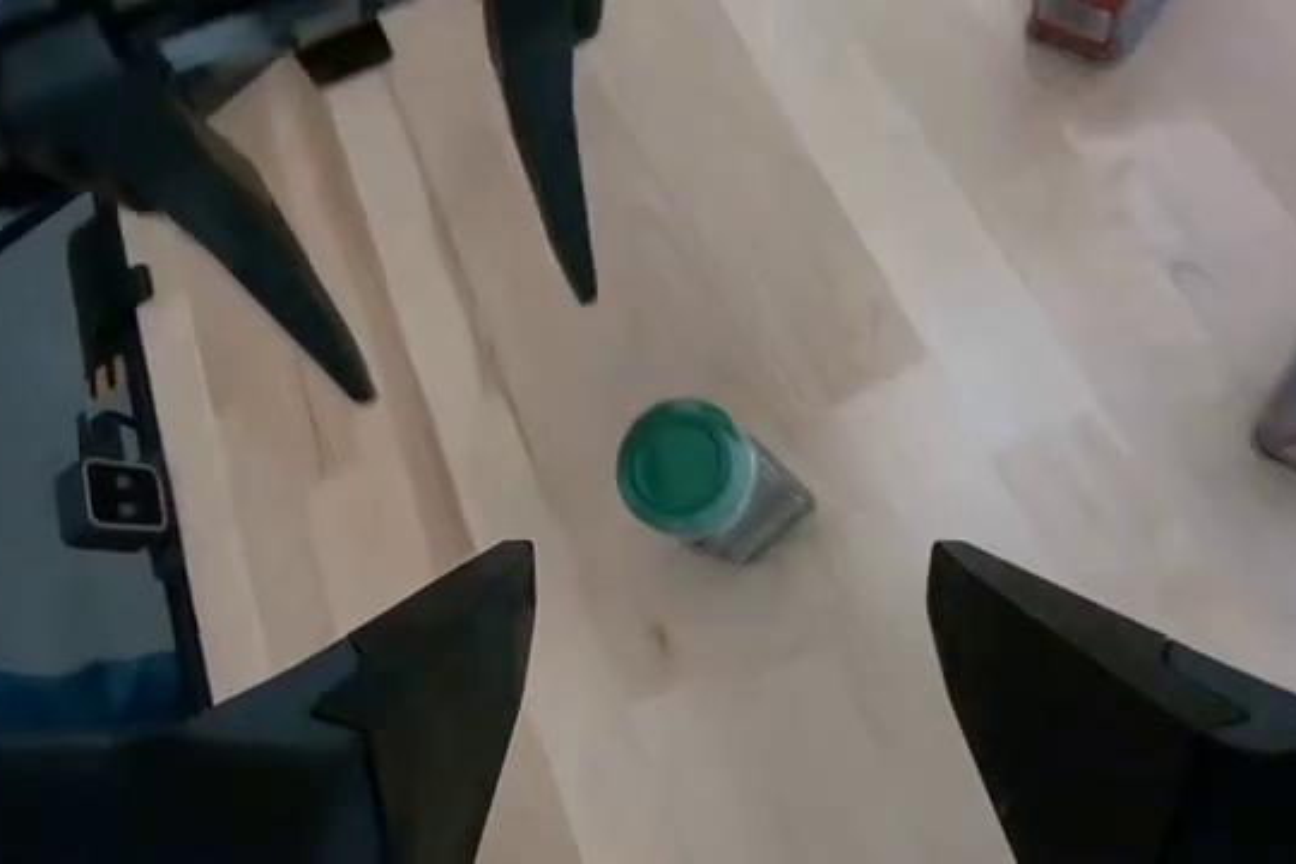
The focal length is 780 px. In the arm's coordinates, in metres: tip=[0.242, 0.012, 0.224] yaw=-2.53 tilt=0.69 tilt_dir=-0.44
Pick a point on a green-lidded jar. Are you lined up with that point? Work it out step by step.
Green-lidded jar: pixel (706, 488)
Going straight down, the gripper lands at: (899, 597)
Gap right in the picture ≈ -0.044 m
Gap up in the picture ≈ 0.032 m
Picture right, in the arm's axes = (cos(yaw), sin(yaw)) = (cos(-2.53), sin(-2.53)) = (-0.819, -0.574)
Picture up, in the arm's axes = (-sin(yaw), cos(yaw)) = (0.574, -0.819)
Move = gap right × picture right + gap up × picture up = -0.044 × (-0.819, -0.574) + 0.032 × (0.574, -0.819) = (0.054, -0.001) m
New position = tip + move = (0.242, 0.012) + (0.054, -0.001) = (0.296, 0.011) m
Length of the move = √(0.054² + (-0.001)²) = 0.054 m
Lined up (within 0.02 m)? 0.054 ≥ 0.02, so no
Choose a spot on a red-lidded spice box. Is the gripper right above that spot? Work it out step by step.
Red-lidded spice box: pixel (1112, 34)
Going straight down, the gripper lands at: (899, 597)
Gap right in the picture ≈ 0.101 m
Gap up in the picture ≈ 0.222 m
Picture right, in the arm's axes = (cos(yaw), sin(yaw)) = (cos(-2.53), sin(-2.53)) = (-0.819, -0.574)
Picture up, in the arm's axes = (-sin(yaw), cos(yaw)) = (0.574, -0.819)
Move = gap right × picture right + gap up × picture up = 0.101 × (-0.819, -0.574) + 0.222 × (0.574, -0.819) = (0.045, -0.240) m
New position = tip + move = (0.242, 0.012) + (0.045, -0.240) = (0.287, -0.228) m
Length of the move = √(0.045² + (-0.240)²) = 0.244 m
Lined up (within 0.02 m)? 0.244 ≥ 0.02, so no
